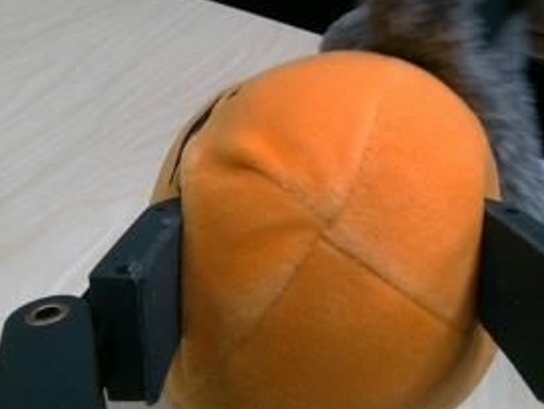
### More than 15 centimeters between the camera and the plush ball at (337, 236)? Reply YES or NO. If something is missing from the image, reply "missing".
NO

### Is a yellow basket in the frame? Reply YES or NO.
NO

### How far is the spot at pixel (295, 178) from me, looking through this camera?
8.1 centimeters

